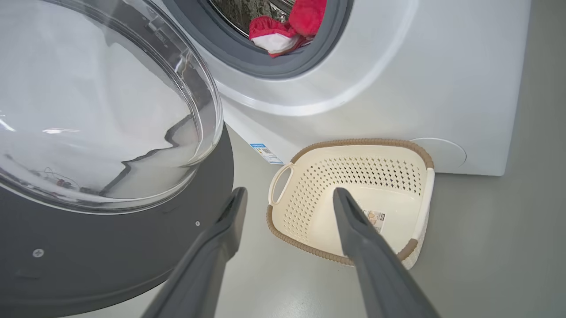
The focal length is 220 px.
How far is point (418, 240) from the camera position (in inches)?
11.20

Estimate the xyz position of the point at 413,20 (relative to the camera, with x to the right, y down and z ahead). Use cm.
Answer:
(14.3, -17.2, 22.9)

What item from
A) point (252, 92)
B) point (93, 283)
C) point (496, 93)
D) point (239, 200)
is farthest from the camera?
point (252, 92)

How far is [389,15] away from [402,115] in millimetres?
150

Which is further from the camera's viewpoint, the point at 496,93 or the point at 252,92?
the point at 252,92

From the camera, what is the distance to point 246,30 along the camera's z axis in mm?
456

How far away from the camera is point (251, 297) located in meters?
0.55

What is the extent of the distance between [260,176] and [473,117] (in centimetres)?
63.3

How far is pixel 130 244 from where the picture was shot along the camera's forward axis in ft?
0.79

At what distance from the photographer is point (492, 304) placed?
0.30 meters

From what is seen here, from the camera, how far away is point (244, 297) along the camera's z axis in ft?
1.84

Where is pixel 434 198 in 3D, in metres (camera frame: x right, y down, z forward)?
(0.307, 0.043, 0.431)

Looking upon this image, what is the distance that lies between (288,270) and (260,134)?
0.37 m

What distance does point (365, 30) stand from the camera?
27.6 centimetres

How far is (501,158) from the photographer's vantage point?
1.087 feet

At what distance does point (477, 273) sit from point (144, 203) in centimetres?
50.6

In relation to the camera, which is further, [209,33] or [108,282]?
[209,33]

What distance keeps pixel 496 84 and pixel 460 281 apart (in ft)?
0.99

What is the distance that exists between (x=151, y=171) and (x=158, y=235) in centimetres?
8.1

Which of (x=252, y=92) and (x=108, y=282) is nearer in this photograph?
(x=108, y=282)

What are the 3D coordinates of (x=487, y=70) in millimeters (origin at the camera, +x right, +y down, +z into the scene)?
(235, -123, 236)

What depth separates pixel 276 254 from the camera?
1.907 feet

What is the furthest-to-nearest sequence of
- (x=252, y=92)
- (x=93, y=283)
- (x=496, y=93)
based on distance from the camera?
(x=252, y=92), (x=496, y=93), (x=93, y=283)
